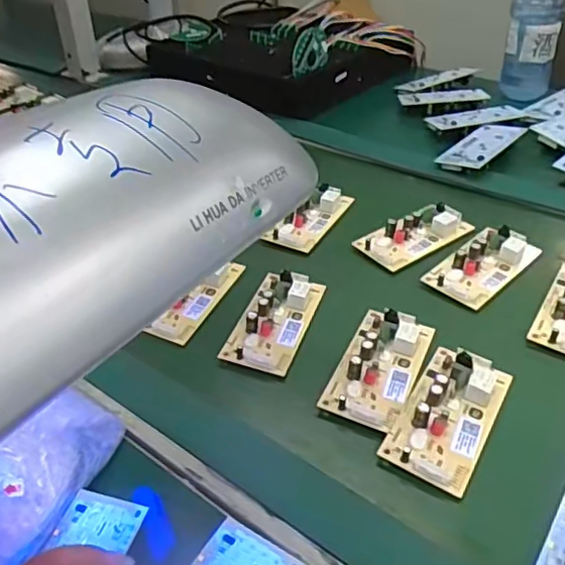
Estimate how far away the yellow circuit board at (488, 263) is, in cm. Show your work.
Opposite edges: (444, 296), (516, 231)
Real size ≈ 8.7 cm
Size in pixels = √((516 − 444)² + (296 − 231)²) = 97 px
Focal length ≈ 610 px
Depth = focal length × real size ÷ size in pixels = 610 × 8.7 ÷ 97 = 54.7 cm
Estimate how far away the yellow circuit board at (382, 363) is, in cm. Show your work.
Opposite edges: (409, 315), (351, 421)
Real size ≈ 9.1 cm
Size in pixels = √((409 − 351)² + (421 − 315)²) = 121 px
Depth = focal length × real size ÷ size in pixels = 610 × 9.1 ÷ 121 = 45.9 cm
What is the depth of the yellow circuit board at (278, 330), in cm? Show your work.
Opposite edges: (299, 273), (251, 369)
Real size ≈ 9.0 cm
Size in pixels = √((299 − 251)² + (369 − 273)²) = 107 px
Depth = focal length × real size ÷ size in pixels = 610 × 9.0 ÷ 107 = 51.3 cm
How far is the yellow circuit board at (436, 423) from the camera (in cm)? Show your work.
Opposite edges: (480, 356), (417, 478)
Real size ≈ 9.4 cm
Size in pixels = √((480 − 417)² + (478 − 356)²) = 137 px
Depth = focal length × real size ÷ size in pixels = 610 × 9.4 ÷ 137 = 41.9 cm
